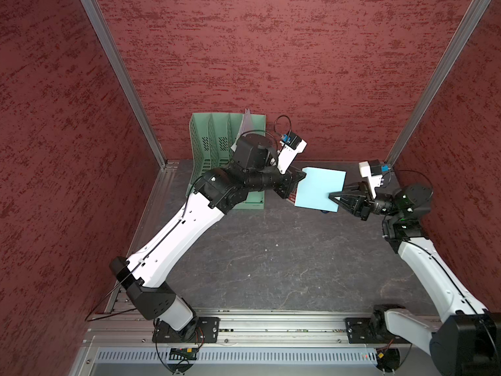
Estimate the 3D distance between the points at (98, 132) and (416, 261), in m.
0.999
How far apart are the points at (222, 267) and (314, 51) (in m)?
0.856
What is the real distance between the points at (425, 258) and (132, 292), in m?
0.574
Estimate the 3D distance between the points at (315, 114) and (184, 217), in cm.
81.2
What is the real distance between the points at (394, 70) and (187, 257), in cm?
106.4
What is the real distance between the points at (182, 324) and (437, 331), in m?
0.588
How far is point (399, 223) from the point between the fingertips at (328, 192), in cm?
18.3
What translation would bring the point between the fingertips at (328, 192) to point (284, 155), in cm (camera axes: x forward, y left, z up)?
-9.9, 12.8, 8.9
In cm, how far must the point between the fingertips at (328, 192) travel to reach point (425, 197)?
21.8
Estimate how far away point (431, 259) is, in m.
0.503
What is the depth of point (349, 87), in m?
0.954
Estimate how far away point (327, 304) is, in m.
0.808
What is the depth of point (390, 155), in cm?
122.1
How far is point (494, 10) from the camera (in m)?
0.704
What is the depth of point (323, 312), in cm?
79.7
